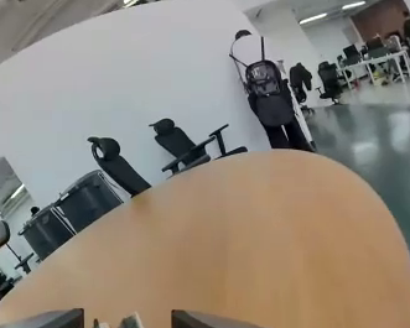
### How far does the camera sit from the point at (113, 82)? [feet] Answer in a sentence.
The depth of the point at (113, 82) is 7.1 feet.

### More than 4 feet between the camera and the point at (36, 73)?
Yes.

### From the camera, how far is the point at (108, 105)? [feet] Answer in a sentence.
The depth of the point at (108, 105) is 7.2 feet.

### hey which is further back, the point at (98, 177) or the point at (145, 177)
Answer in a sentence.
Depth comparison of the point at (98, 177) and the point at (145, 177): the farther is the point at (145, 177).

